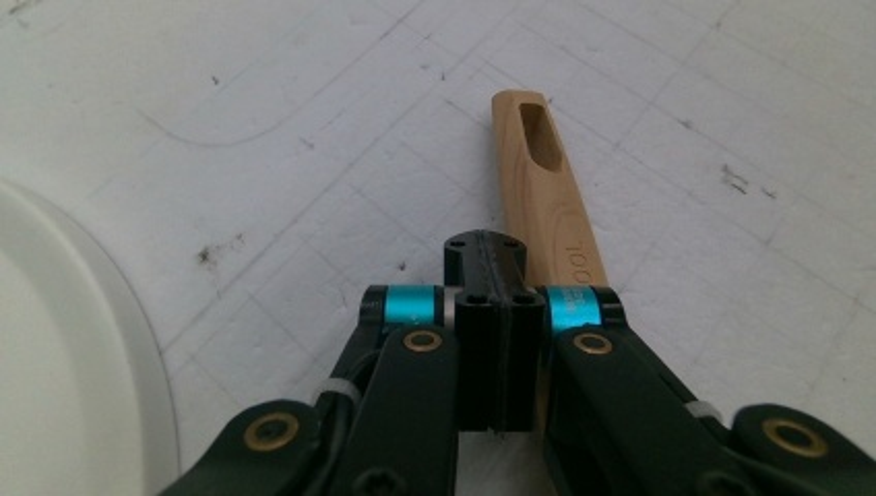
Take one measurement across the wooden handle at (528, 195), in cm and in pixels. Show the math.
Physical size ≈ 1.6 cm
Opposite edges: (503, 204), (576, 181)
Apparent size = sqrt((576 - 503)^2 + (204 - 181)^2) = 77 px
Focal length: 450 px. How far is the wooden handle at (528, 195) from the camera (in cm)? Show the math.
Distance = focal length * physical size / apparent size = 450 * 1.6 / 77 = 9.4 cm
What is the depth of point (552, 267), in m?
0.087
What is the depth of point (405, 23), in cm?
14.6
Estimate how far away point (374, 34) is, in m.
0.144
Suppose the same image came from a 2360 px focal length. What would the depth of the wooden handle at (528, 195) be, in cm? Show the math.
Distance = focal length * physical size / apparent size = 2360 * 1.6 / 77 = 49.0 cm
